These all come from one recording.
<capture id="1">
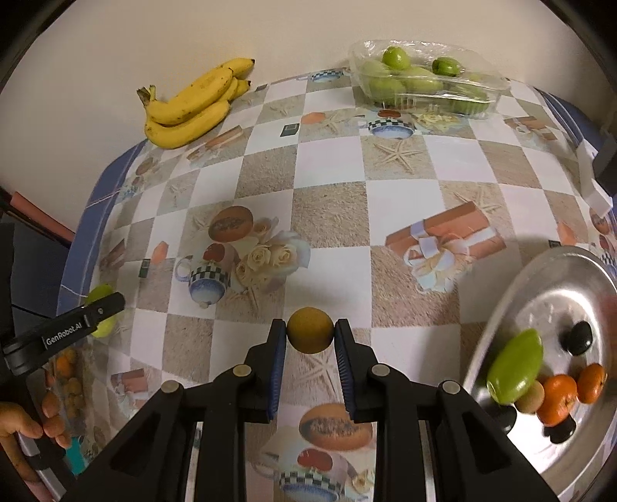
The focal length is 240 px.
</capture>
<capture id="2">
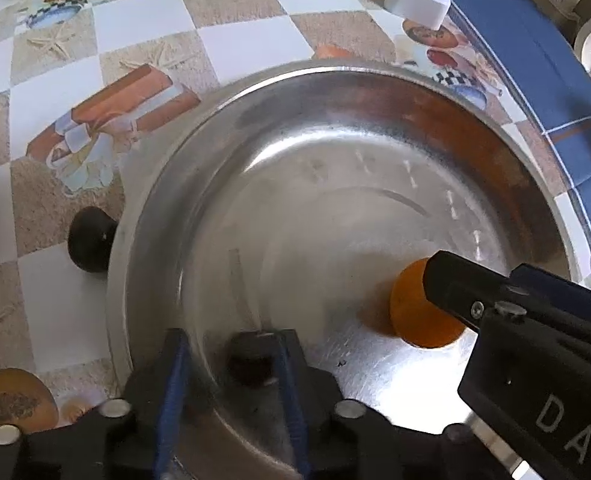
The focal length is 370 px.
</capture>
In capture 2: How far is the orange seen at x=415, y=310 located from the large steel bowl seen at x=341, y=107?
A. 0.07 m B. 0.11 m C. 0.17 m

B

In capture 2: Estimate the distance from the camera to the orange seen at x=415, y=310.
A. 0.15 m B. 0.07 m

A

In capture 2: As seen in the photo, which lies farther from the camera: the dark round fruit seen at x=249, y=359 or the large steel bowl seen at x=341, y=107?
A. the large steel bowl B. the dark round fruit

A

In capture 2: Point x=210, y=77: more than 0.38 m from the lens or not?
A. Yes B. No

B

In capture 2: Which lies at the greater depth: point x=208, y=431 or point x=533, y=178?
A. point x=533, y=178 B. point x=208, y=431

A

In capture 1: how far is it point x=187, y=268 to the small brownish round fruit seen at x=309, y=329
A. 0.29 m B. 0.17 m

B

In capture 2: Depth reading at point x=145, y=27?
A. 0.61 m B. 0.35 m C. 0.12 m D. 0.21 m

D

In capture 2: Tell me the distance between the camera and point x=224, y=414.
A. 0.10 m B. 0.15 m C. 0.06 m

B

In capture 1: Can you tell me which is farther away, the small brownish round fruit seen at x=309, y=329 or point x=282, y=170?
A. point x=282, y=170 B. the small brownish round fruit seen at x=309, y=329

A

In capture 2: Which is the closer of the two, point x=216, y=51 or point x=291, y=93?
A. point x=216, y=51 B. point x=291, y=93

B

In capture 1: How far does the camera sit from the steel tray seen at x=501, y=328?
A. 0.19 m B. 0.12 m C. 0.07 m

B

